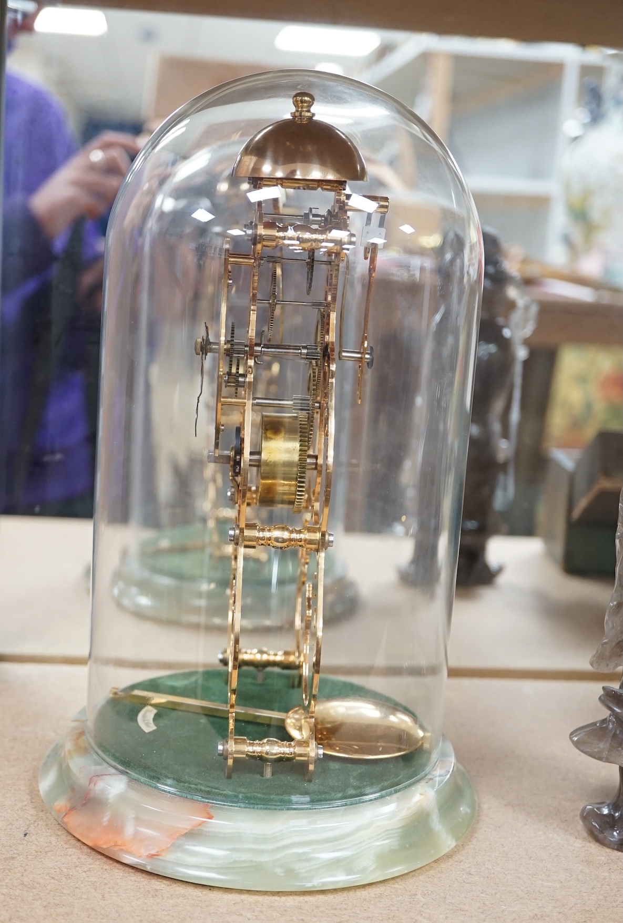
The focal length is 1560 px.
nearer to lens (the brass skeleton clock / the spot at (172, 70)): the brass skeleton clock
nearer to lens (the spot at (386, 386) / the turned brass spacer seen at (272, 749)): the turned brass spacer seen at (272, 749)
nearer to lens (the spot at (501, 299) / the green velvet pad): the green velvet pad
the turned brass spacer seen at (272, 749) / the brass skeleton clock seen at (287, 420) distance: 15.0 centimetres
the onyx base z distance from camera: 67.0 centimetres
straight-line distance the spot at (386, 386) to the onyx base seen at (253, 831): 30.0 centimetres
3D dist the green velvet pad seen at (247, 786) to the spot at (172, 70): 54.9 centimetres
